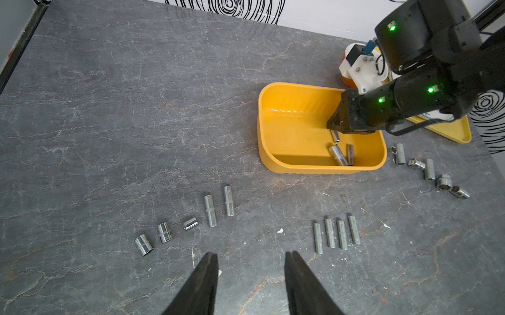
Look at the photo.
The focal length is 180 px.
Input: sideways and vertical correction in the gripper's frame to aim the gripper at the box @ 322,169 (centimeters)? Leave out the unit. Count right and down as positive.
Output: (12.3, 6.3)
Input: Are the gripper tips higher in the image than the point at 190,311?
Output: yes
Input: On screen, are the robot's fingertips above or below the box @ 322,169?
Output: below
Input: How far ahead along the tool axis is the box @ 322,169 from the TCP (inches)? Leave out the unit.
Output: 7.8
